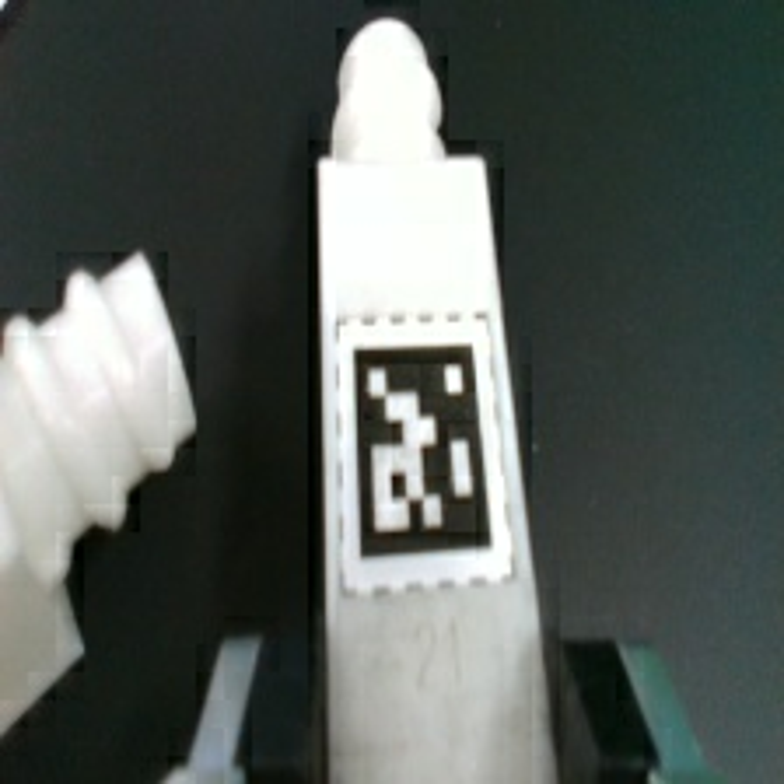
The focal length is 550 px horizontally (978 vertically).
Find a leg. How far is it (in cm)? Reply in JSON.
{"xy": [421, 246], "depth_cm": 8.6}
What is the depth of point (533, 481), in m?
0.122
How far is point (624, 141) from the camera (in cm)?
15.9
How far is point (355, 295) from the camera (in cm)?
8.3
